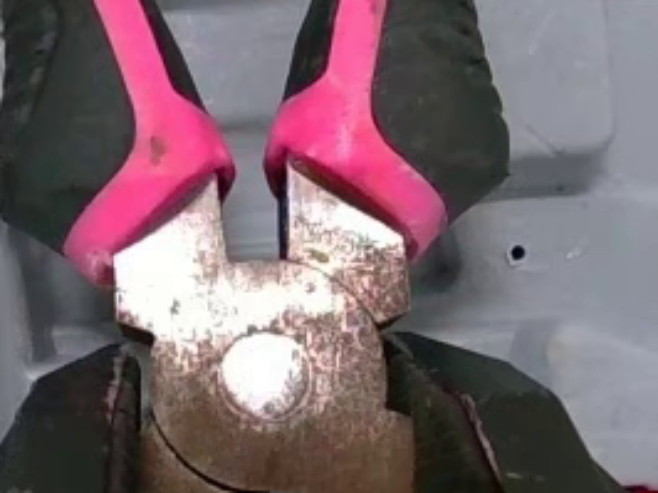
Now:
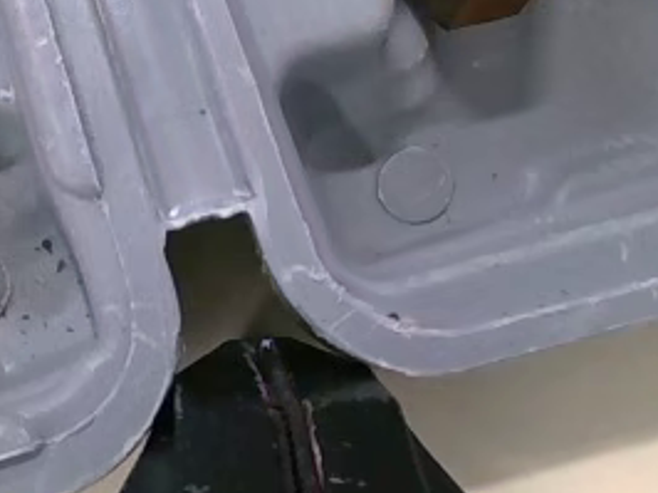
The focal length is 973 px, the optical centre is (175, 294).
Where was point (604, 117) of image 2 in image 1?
out of view
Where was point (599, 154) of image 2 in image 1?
out of view
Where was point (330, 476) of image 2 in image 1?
on the gripper
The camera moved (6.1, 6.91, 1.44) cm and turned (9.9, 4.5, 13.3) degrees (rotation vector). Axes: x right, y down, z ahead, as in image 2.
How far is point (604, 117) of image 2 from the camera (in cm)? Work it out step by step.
Match in image 1: out of view, so can't triangulate
Depth ≈ 10.5 cm
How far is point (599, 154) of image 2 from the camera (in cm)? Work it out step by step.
Match in image 1: out of view, so can't triangulate
Depth ≈ 10.4 cm
